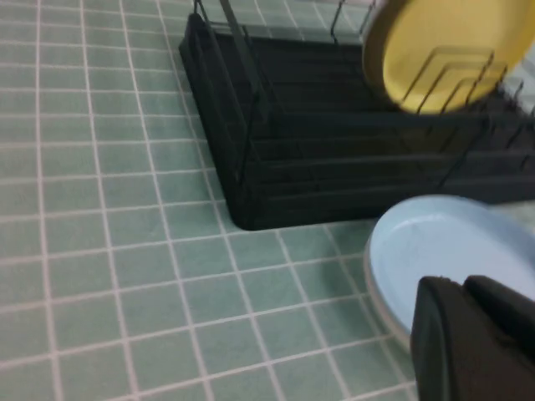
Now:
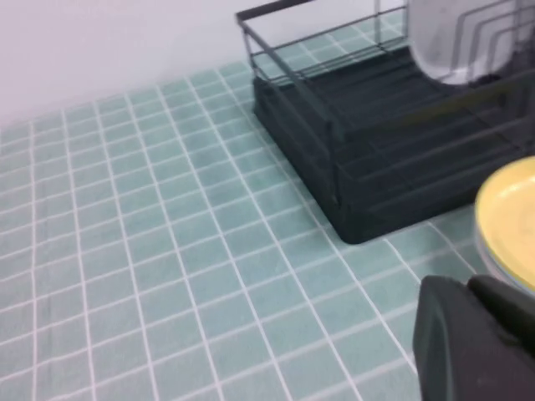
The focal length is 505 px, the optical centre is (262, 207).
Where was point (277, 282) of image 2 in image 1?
[149, 249]
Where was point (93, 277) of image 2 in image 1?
out of view
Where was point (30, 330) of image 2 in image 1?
out of view
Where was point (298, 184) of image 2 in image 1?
[203, 146]
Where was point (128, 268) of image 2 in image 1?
out of view
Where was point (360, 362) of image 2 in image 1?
[216, 360]
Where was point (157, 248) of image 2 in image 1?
[17, 171]
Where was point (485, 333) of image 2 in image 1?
on the gripper
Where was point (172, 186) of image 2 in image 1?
[56, 102]
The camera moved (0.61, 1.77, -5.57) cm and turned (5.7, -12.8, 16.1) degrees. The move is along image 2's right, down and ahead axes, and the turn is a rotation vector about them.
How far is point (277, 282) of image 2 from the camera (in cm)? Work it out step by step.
In image 1: (149, 249)
Lens distortion: small
With the camera's turn undone = (149, 249) rotated by (-5.7, 12.8, -16.1) degrees = (284, 312)
Disparity in y = 312 - 282 = 30 px
Pixels from centre = 312 - 207 = 105 px
Depth = (focal length × move down - pixels from centre × move ahead) / disparity = (505 × 1.77 - 105 × (-5.57)) / 30 = (893.85 - (-584.85)) / 30 = 1478.7 / 30 = 49.3 cm
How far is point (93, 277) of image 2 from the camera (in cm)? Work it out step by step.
In image 1: out of view, so can't triangulate
Depth by eye ≈ 54.8 cm
